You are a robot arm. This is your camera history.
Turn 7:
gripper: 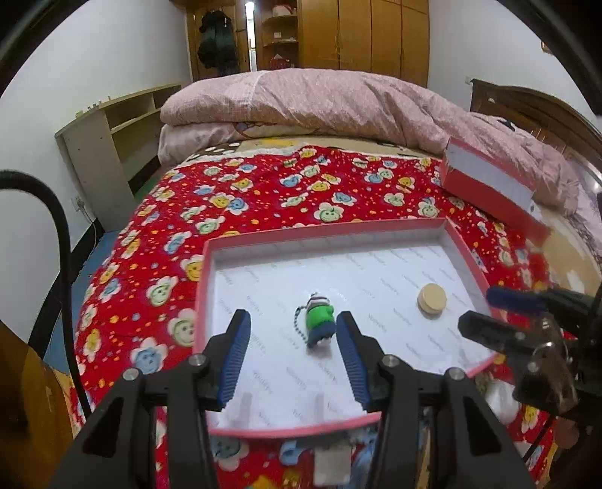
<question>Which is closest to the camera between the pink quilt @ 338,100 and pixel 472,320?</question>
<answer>Pixel 472,320, I think.</answer>
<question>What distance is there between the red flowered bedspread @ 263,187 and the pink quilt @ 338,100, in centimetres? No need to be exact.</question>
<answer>Just about 44 centimetres.</answer>
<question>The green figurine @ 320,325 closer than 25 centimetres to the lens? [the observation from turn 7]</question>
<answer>yes</answer>
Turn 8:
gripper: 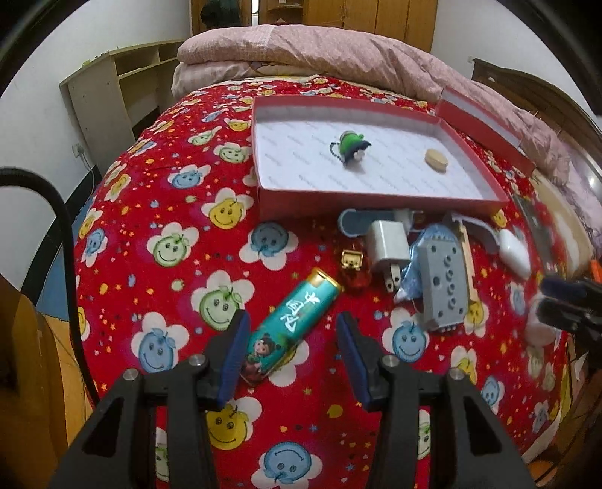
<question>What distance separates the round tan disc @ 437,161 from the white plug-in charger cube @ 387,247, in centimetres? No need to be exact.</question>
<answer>About 17 centimetres, straight-line.</answer>
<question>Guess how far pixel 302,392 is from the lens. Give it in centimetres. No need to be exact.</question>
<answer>The depth is 12 centimetres.</answer>
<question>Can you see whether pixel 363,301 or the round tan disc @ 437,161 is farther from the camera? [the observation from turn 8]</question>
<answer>The round tan disc @ 437,161 is farther.</answer>
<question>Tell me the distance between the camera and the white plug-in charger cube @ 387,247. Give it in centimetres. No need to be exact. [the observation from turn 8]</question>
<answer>Somewhere near 14 centimetres.</answer>
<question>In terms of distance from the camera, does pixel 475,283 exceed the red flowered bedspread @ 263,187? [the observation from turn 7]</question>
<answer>no</answer>
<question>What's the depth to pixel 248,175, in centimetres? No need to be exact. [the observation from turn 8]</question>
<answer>About 19 centimetres from the camera.</answer>
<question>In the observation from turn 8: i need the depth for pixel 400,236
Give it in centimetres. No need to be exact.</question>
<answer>I'd say 14 centimetres.</answer>
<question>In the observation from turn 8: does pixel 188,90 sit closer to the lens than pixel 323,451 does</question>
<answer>no</answer>
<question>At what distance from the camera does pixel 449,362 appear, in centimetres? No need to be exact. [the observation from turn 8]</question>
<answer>Maybe 12 centimetres.</answer>
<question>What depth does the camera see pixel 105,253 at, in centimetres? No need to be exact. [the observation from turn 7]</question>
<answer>The depth is 101 centimetres.</answer>
